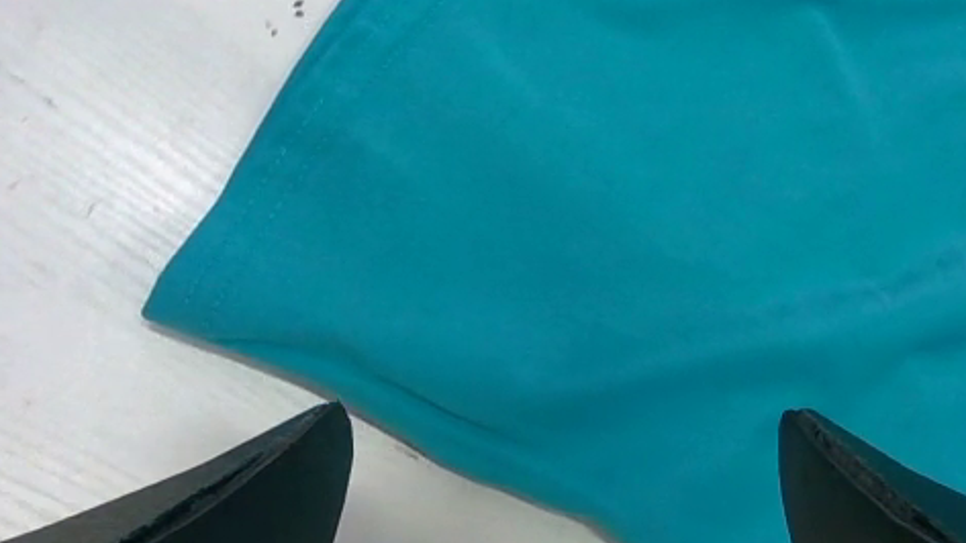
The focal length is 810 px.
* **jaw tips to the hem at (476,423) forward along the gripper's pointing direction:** 5.2 cm.
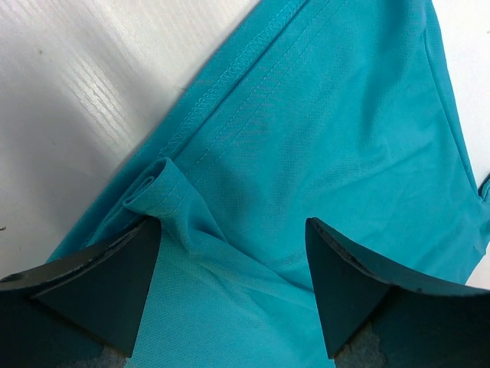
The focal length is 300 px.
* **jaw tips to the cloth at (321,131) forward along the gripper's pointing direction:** 7.0 cm.
